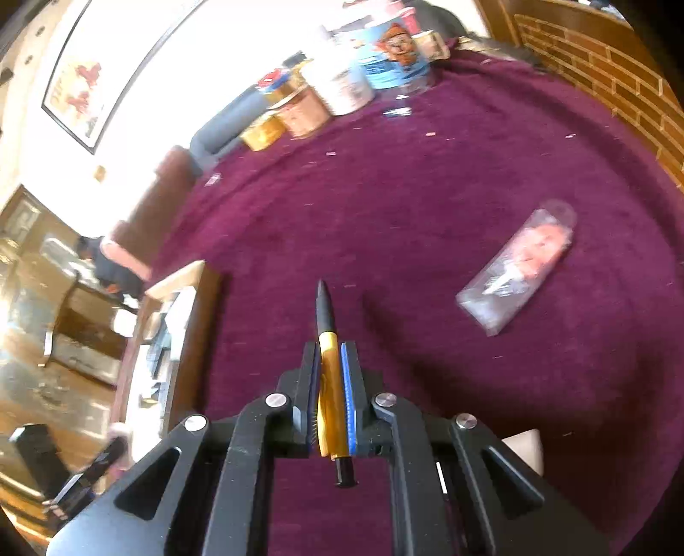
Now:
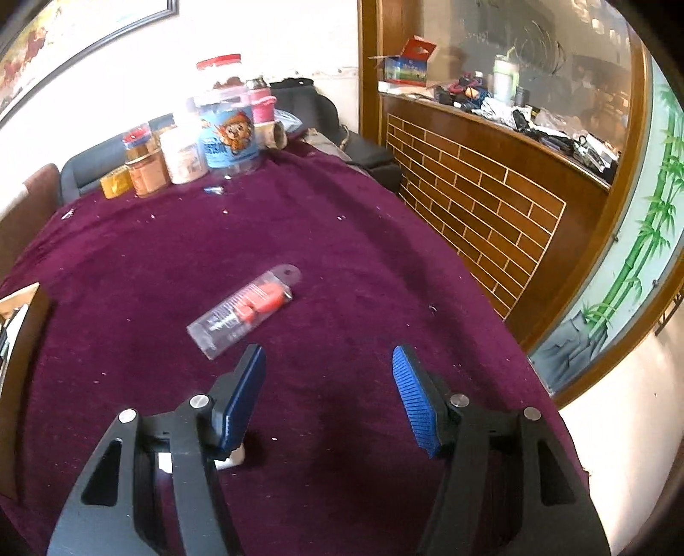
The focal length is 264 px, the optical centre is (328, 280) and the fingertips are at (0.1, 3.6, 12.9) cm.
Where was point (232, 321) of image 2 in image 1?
[512, 281]
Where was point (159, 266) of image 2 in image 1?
[363, 211]
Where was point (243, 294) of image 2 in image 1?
[517, 243]
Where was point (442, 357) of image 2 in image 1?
out of view
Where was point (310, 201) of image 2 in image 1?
[521, 113]
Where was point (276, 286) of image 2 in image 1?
[553, 229]
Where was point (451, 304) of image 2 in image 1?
out of view
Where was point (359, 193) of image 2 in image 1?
[570, 102]
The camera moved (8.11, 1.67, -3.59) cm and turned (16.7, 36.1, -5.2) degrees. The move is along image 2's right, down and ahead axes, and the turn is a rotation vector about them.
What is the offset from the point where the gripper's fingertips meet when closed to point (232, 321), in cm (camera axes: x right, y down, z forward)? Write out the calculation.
In image 1: (512, 281)
Lens distortion: too large to triangulate
Depth by eye ≈ 19.1 cm
Right of the camera ≈ -7.4 cm
Down from the camera ≈ 3.1 cm
Offset = (right, down, depth) - fingertips = (-7.4, 3.1, 19.1) - (0.1, 3.6, 12.9) = (-7.5, -0.5, 6.2) cm
Between the fingers? no
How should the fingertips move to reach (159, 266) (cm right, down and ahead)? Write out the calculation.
In image 1: (363, 211)
Lens distortion: too large to triangulate
Depth by eye ≈ 25.9 cm
Right of the camera ≈ -19.6 cm
Down from the camera ≈ -1.7 cm
Offset = (right, down, depth) - fingertips = (-19.6, -1.7, 25.9) - (0.1, 3.6, 12.9) = (-19.7, -5.3, 13.0) cm
Between the fingers? no
